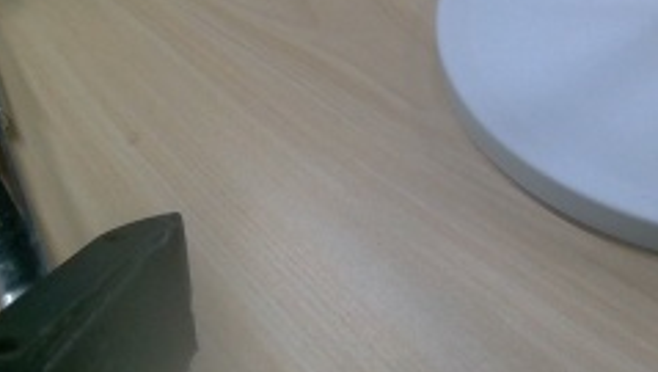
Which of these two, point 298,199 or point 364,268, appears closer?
point 364,268

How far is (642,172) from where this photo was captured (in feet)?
0.548

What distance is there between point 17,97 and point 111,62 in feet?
0.134

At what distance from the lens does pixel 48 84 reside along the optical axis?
276 mm

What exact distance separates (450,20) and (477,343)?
12.6 centimetres

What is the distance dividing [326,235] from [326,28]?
0.105m

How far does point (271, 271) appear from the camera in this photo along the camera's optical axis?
18.9 cm

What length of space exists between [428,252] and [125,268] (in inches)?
4.61

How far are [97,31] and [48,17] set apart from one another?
0.115 ft

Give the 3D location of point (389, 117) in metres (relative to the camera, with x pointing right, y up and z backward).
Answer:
(0.023, 0.025, -0.218)

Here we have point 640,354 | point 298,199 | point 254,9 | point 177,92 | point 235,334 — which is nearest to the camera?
point 640,354

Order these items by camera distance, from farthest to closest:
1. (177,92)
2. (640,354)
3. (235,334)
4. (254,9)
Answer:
(254,9), (177,92), (235,334), (640,354)

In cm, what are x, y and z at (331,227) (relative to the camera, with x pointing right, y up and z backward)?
(0.2, -1.3, -19.4)

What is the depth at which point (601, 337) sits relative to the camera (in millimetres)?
151

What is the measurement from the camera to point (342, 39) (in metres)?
0.252

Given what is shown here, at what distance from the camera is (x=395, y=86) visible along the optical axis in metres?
0.227

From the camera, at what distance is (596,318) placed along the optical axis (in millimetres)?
155

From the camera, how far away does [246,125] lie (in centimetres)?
23.2

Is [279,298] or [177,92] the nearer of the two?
[279,298]

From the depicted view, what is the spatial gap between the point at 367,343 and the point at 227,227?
2.56 inches

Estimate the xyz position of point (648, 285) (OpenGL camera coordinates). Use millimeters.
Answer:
(89, -28, -157)

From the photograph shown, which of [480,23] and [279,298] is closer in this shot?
[279,298]

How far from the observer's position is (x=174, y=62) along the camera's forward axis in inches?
10.49
